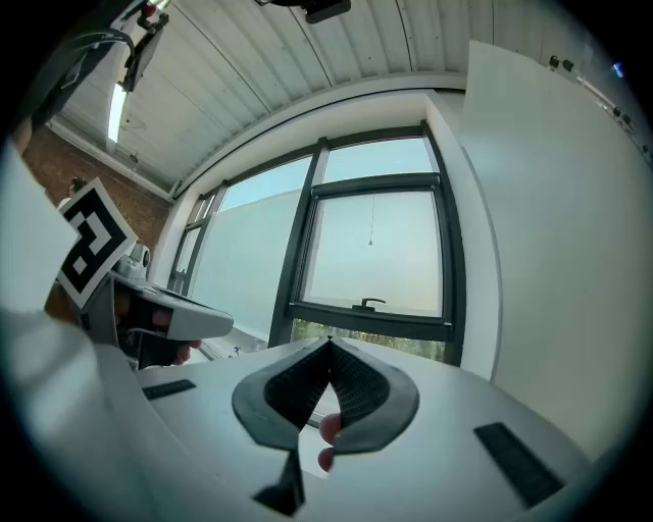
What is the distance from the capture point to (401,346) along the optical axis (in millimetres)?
665

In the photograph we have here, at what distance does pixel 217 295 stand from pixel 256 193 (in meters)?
1.161

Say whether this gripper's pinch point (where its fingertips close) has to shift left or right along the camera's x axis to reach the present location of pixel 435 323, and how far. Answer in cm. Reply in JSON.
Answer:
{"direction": "right", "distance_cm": 47.1}

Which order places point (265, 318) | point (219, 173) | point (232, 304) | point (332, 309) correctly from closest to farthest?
point (332, 309), point (265, 318), point (232, 304), point (219, 173)

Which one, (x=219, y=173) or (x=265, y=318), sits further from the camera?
(x=219, y=173)

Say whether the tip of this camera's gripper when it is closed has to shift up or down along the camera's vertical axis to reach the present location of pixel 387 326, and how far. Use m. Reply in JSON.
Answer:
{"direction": "down", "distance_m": 0.254}

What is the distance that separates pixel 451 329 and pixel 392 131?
1556 millimetres

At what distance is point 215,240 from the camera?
5.285 ft

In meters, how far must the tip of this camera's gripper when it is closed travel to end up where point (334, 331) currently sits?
0.780

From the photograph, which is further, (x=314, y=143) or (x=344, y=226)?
(x=314, y=143)

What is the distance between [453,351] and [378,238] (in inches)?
27.17

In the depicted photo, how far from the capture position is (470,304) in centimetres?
47.9

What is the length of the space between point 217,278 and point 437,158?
2.096m

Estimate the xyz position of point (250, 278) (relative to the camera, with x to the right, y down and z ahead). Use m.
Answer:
(-0.639, 0.146, 1.160)

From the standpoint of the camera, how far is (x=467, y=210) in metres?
0.517

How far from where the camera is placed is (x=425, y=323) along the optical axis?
1.951 ft

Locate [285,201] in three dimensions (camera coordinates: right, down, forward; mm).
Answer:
(-394, -526, 1284)

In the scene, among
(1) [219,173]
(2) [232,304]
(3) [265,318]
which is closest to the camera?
(3) [265,318]

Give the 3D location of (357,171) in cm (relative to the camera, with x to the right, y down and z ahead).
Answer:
(22.0, -70.6, 111.4)

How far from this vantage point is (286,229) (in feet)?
3.789

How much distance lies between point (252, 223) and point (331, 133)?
1160 millimetres

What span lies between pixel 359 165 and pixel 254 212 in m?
1.084

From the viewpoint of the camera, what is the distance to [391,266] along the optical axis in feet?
2.626

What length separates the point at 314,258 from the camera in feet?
3.265

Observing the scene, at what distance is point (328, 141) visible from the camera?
4.281 feet

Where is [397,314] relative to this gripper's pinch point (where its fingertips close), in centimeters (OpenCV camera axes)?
(32.2, 19.8, 55.7)
